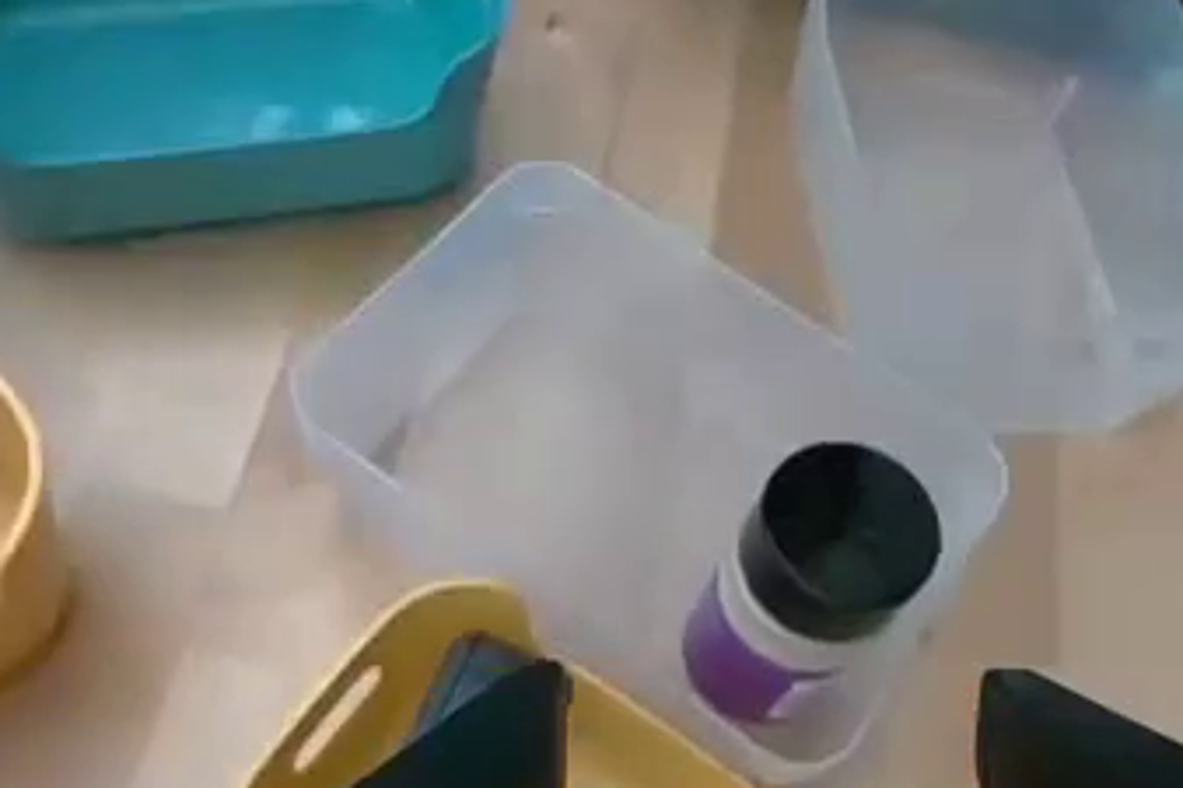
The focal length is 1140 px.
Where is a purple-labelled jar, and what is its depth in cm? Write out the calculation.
Pixel: (834, 558)
Edge pixels: (740, 542), (877, 633)
Apparent size = √((877 - 740)² + (633 - 542)²) = 164 px
Actual size ≈ 3.9 cm
Depth = focal length × actual size / apparent size = 1140 × 3.9 / 164 = 27.1 cm
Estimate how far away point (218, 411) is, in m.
0.38
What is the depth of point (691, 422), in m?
0.41
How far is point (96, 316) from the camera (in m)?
0.39
